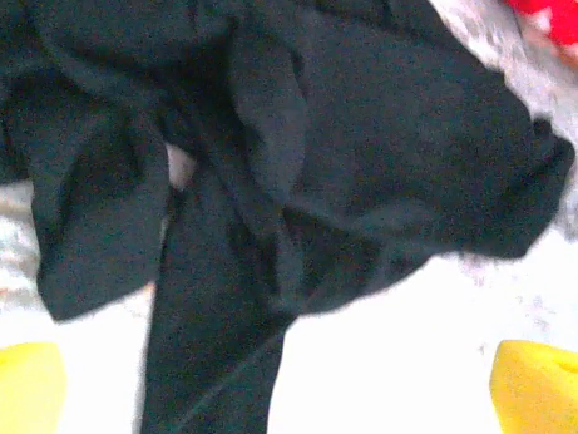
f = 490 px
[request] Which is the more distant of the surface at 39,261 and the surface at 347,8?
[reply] the surface at 347,8
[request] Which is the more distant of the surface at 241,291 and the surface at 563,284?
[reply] the surface at 563,284
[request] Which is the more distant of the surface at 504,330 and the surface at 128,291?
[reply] the surface at 504,330
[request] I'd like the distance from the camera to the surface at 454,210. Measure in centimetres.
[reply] roughly 43.9 cm
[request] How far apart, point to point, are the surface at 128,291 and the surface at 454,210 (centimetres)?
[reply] roughly 28.7 cm
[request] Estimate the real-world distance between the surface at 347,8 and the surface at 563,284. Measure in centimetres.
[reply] roughly 37.6 cm
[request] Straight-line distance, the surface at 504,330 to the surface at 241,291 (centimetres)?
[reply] roughly 29.2 cm
